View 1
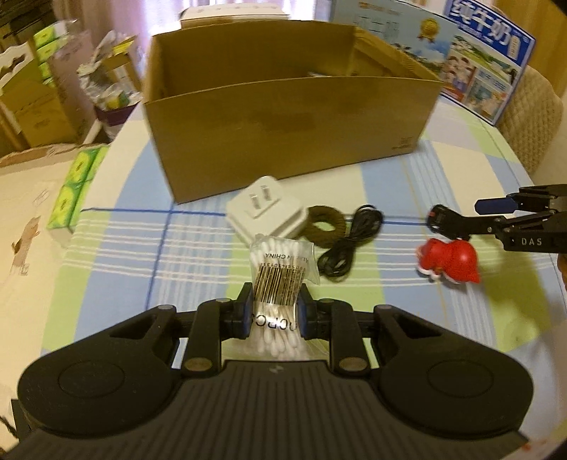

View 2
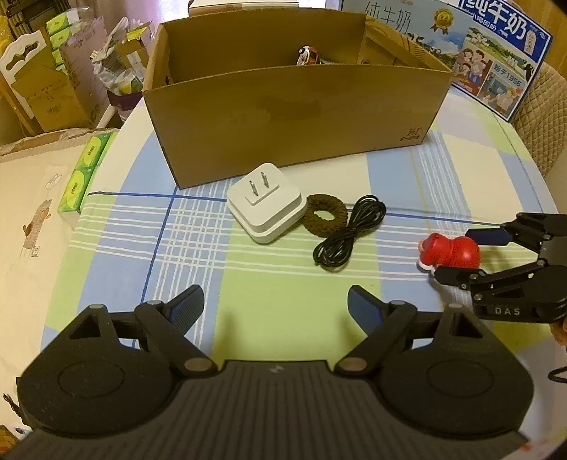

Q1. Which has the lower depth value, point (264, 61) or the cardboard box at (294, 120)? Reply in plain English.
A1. That would be the cardboard box at (294, 120).

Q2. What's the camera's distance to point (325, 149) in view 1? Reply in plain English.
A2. I'd say 11.1 inches.

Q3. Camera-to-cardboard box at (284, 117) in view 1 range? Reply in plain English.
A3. Around 8.8 inches.

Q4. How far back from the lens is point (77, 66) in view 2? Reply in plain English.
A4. The camera is 24.4 inches from point (77, 66) in view 2.

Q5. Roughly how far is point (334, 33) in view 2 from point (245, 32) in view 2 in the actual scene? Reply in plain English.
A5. Approximately 5.9 inches.

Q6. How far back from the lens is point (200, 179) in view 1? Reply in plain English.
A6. Somewhere near 10.0 inches.

